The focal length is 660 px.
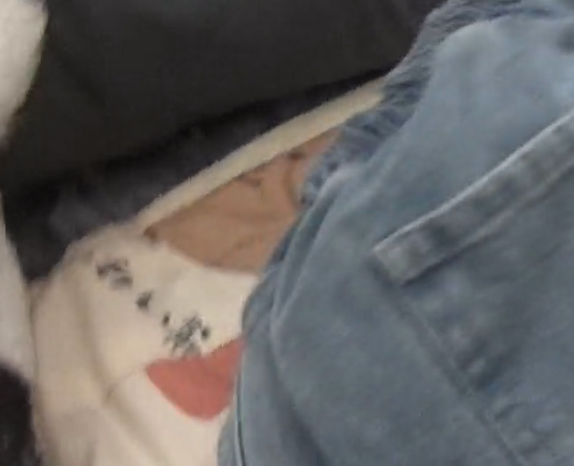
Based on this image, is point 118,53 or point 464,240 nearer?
point 464,240

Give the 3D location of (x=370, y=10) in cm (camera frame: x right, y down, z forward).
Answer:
(4.8, -14.3, 39.6)

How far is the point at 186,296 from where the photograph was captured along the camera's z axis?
33.0 centimetres

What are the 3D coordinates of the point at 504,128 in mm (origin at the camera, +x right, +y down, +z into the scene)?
(70, -36, 203)

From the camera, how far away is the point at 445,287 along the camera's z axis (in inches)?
7.79

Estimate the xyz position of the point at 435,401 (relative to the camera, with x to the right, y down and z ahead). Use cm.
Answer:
(4.5, 5.2, 19.0)

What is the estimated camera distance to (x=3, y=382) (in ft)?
0.666

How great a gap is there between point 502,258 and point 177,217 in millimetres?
216

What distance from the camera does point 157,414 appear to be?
0.277 m

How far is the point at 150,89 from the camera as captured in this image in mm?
365

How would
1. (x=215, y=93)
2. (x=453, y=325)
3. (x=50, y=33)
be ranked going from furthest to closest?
(x=215, y=93), (x=50, y=33), (x=453, y=325)

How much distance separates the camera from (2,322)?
217 mm

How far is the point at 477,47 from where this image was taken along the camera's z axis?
0.226 metres

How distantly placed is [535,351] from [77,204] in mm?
290

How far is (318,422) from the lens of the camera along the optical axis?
0.199 m

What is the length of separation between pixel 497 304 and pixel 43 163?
27.9 cm

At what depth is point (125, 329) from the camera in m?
0.306

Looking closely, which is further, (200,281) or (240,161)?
(240,161)

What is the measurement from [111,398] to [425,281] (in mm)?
161

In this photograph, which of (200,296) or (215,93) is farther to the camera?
(215,93)

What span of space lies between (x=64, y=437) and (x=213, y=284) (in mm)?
111

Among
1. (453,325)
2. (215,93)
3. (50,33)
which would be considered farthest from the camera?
(215,93)

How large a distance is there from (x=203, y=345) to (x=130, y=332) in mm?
36
